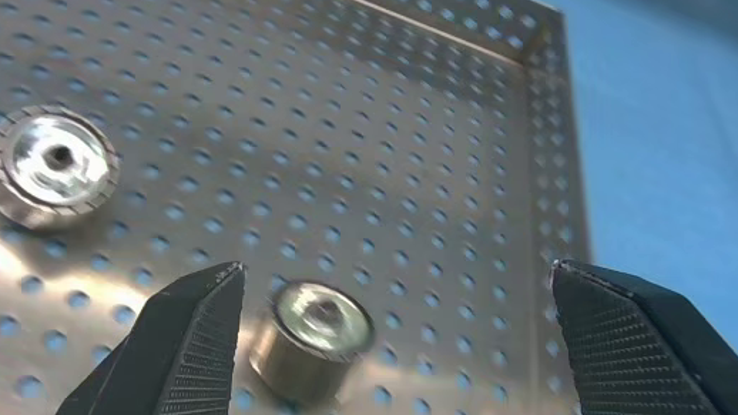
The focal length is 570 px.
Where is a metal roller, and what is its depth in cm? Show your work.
Pixel: (316, 330)
Opposite edges: (271, 388), (343, 294)
Size in pixels = √((343 − 271)² + (388 − 294)²) = 118 px
True size ≈ 4.1 cm
Distance from the camera = focal length × true size / size in pixels = 570 × 4.1 / 118 = 19.8 cm
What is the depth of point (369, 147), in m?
0.294
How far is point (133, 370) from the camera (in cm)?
6.8
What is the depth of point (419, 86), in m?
0.338
